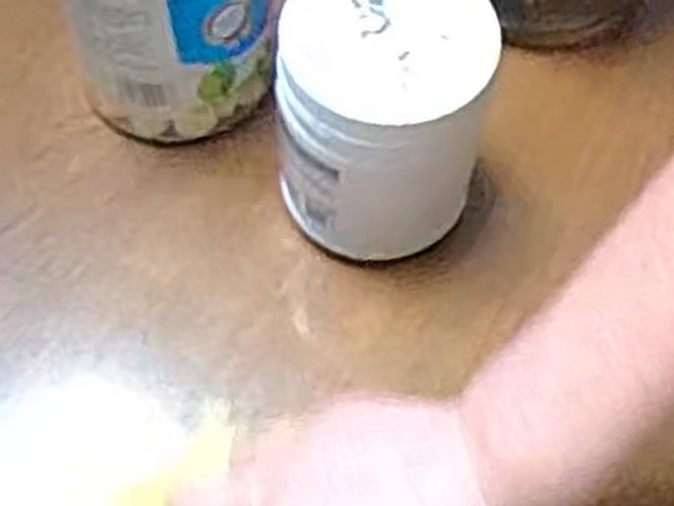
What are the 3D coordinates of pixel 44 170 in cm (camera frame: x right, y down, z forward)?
(-14.0, -4.0, 53.9)

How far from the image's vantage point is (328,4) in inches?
17.73

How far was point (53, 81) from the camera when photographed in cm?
57.4

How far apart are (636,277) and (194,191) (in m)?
0.265

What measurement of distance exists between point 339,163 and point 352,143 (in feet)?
0.053

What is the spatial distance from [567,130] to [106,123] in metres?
0.231

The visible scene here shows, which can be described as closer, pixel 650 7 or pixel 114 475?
pixel 114 475

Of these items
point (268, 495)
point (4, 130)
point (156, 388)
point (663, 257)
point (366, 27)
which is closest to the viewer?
point (663, 257)

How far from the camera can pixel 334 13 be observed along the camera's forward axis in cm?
44.9

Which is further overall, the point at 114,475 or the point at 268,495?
the point at 114,475

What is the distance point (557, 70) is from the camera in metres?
0.583

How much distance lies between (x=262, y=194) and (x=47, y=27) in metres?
0.162

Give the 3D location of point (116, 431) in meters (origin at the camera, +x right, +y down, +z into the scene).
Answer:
(-0.094, 0.075, 0.486)

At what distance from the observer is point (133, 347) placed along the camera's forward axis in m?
0.503

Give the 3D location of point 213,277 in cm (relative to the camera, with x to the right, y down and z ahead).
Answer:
(-5.7, 1.1, 52.0)

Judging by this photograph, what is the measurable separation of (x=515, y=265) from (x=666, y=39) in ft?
0.579

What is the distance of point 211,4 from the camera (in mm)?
474

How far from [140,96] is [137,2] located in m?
0.069

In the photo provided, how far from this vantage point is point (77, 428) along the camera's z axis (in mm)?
486

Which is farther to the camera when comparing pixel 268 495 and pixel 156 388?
pixel 156 388

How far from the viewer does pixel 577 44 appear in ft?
1.942

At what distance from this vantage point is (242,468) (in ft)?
1.369

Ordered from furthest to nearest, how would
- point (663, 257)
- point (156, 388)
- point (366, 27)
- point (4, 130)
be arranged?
point (4, 130), point (156, 388), point (366, 27), point (663, 257)
